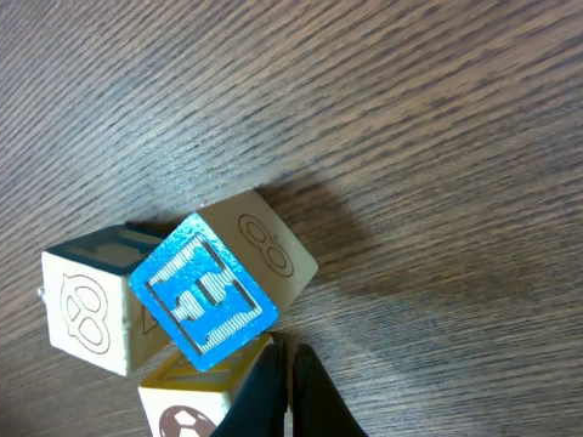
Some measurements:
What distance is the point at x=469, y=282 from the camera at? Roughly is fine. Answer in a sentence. Relative to the camera, the point at x=469, y=282 sits at a depth of 10 centimeters.
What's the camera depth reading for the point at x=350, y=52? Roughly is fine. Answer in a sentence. The scene depth at the point at x=350, y=52 is 9 centimeters.
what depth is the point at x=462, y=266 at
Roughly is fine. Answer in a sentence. The camera sees the point at x=462, y=266 at a depth of 10 centimeters.
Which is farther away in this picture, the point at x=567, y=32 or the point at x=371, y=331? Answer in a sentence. Of the point at x=567, y=32 and the point at x=371, y=331, the more remote from the camera is the point at x=371, y=331.
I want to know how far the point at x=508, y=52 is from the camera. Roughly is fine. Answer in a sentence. The range from the camera to the point at x=508, y=52 is 8 centimeters.
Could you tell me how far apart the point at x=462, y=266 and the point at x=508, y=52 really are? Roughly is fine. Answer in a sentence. The point at x=508, y=52 lies at a distance from the point at x=462, y=266 of about 5 centimeters.
